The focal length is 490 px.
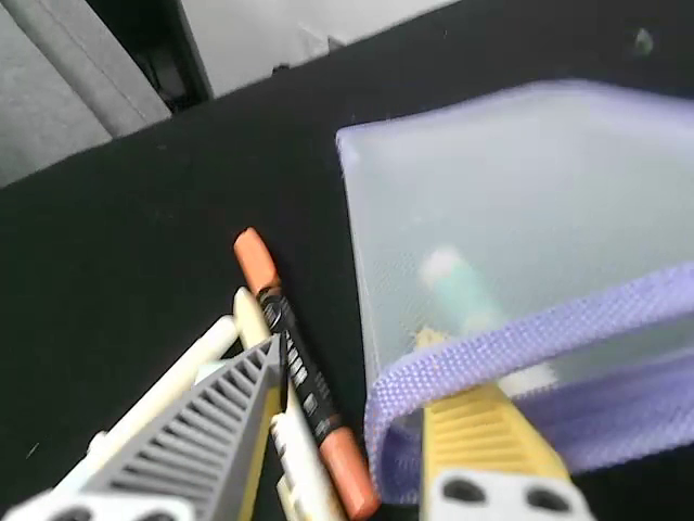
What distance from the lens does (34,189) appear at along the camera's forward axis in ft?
1.070

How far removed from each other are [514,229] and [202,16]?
0.983 metres

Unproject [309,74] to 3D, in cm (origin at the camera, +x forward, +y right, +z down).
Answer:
(35.9, -1.8, -13.0)

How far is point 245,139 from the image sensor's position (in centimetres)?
32.4

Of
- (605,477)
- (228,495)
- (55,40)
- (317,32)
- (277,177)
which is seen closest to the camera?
(228,495)

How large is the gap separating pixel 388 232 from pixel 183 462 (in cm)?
17.5

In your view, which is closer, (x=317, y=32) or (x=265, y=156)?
(x=265, y=156)

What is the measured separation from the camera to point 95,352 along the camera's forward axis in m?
0.223

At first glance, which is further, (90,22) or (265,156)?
(90,22)

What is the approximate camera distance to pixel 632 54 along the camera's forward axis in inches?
12.01

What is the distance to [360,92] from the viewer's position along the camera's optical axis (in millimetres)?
332

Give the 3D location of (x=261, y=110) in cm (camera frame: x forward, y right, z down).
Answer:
(34.3, -5.0, -10.0)

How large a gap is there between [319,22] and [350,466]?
856mm

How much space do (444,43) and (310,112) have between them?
0.348 ft

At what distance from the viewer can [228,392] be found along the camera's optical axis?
10.4 cm

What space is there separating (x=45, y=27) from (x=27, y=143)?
107 mm

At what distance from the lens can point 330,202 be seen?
269 mm

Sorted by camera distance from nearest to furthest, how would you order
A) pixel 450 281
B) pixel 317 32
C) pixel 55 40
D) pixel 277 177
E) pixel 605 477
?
pixel 605 477 < pixel 450 281 < pixel 277 177 < pixel 55 40 < pixel 317 32

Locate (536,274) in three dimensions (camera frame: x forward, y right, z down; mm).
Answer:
(207, 85, 9)

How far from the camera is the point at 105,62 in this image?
488 millimetres

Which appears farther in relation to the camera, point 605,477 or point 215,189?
point 215,189

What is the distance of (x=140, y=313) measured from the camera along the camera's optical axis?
9.24 inches

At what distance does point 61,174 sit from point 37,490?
219 millimetres
